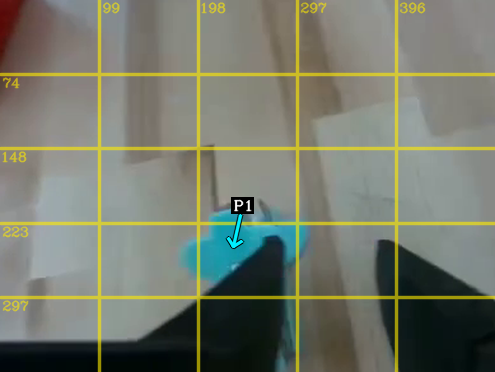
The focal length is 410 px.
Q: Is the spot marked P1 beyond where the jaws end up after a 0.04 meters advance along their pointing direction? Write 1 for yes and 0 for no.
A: 0
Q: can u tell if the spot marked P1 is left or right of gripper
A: left
